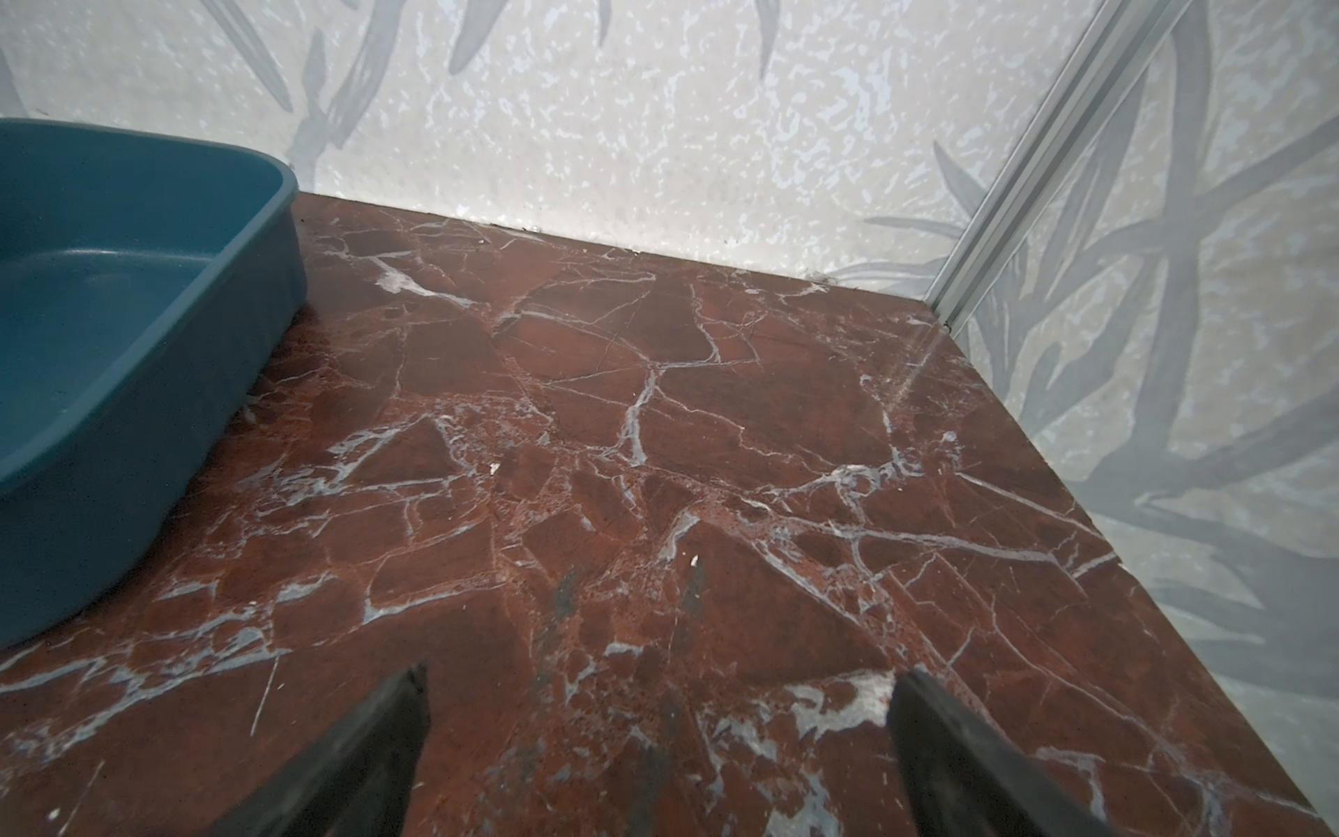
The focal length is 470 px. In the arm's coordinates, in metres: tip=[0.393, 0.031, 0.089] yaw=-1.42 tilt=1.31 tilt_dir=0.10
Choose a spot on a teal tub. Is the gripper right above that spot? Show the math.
Teal tub: pixel (109, 326)
Spot straight below the gripper: (603, 798)
Error right in the picture ≈ -0.261 m
Error up in the picture ≈ 0.172 m
Picture right, in the arm's axes = (cos(yaw), sin(yaw)) = (cos(-1.42), sin(-1.42)) = (0.150, -0.989)
Picture up, in the arm's axes = (-sin(yaw), cos(yaw)) = (0.989, 0.150)
Move = error right * picture right + error up * picture up = -0.261 * (0.150, -0.989) + 0.172 * (0.989, 0.150) = (0.131, 0.284) m
Target = tip + move = (0.393, 0.031) + (0.131, 0.284) = (0.524, 0.315) m
Distance to move = sqrt(0.131^2 + 0.284^2) = 0.313 m
Lined up (within 0.02 m)? 0.313 >= 0.02, so no
